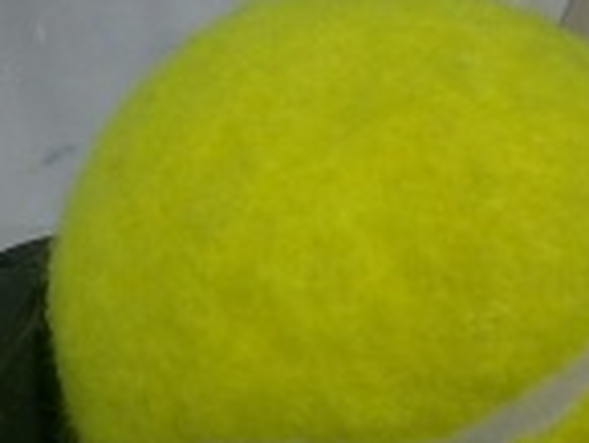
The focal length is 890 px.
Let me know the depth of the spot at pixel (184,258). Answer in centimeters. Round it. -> It's 7cm away.
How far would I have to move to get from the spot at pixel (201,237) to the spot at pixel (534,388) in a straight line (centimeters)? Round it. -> 3cm
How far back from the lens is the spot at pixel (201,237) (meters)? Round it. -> Roughly 0.07m from the viewpoint.
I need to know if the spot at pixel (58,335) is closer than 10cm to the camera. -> yep
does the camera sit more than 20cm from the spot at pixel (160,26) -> yep
